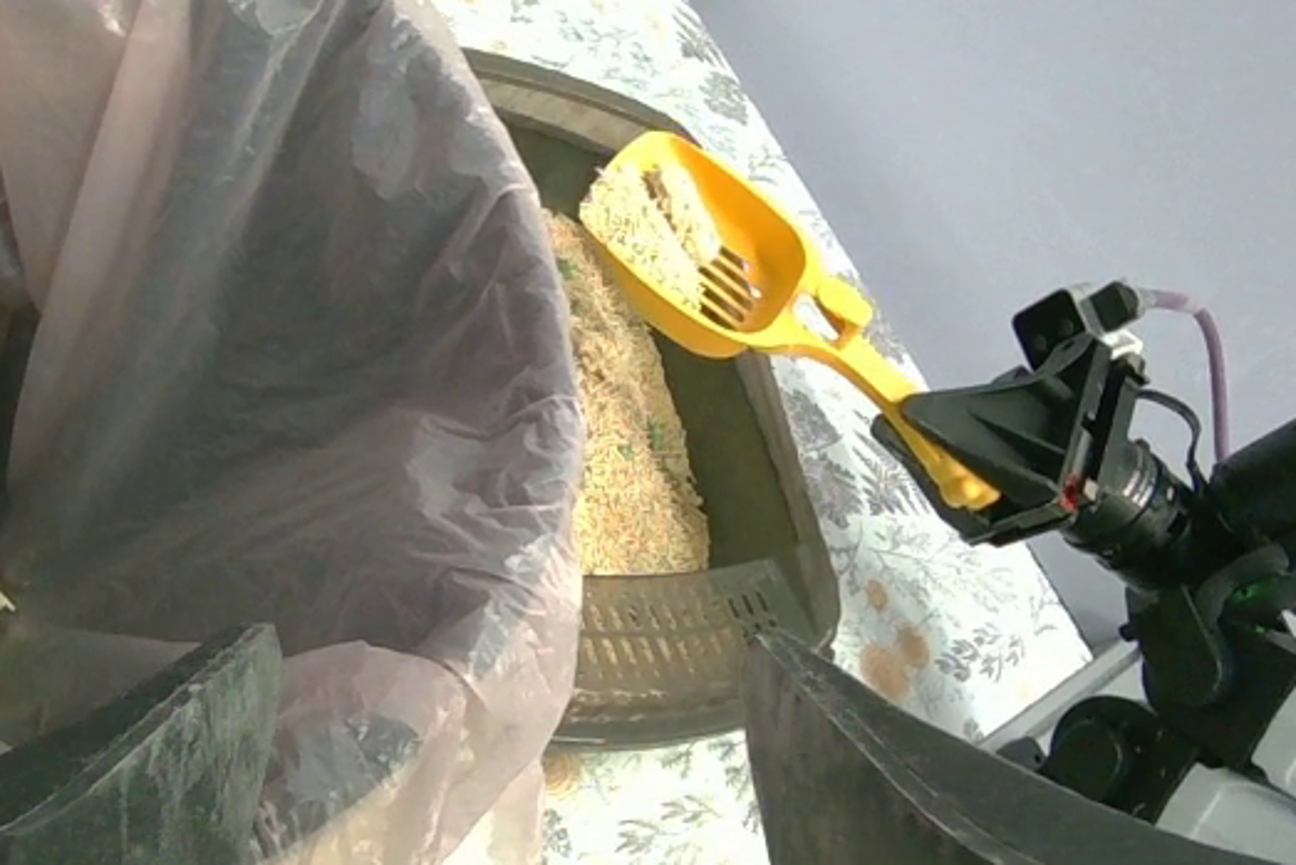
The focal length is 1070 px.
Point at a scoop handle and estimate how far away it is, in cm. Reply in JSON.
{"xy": [851, 358], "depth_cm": 49.3}
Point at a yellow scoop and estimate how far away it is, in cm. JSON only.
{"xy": [727, 316], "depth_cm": 48.9}
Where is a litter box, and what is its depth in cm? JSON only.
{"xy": [670, 625], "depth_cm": 47.4}
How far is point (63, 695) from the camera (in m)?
0.287
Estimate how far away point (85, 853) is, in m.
0.086
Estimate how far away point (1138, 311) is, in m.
0.548
